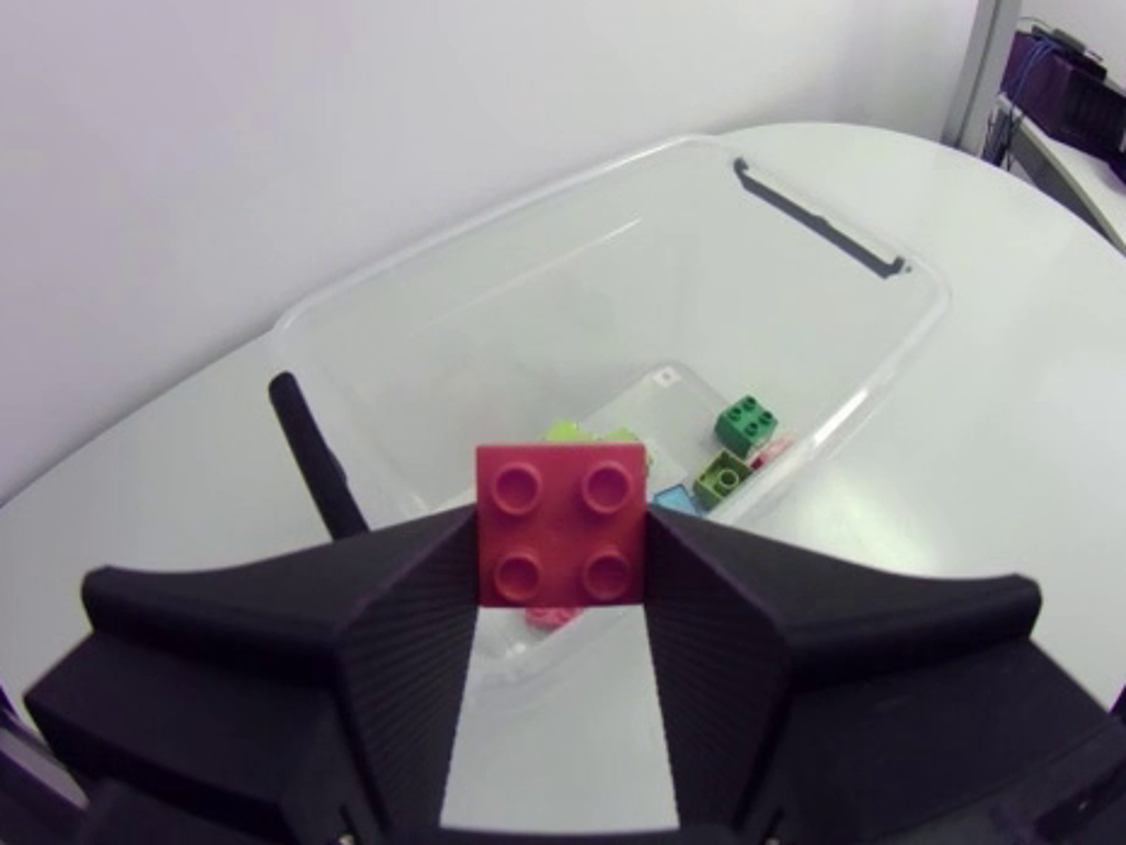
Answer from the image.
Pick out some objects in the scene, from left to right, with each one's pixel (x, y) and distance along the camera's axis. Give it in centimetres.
1. clear plastic container: [647, 294]; 36.2 cm
2. green toy brick: [727, 470]; 33.7 cm
3. green toy brick: [747, 424]; 35.3 cm

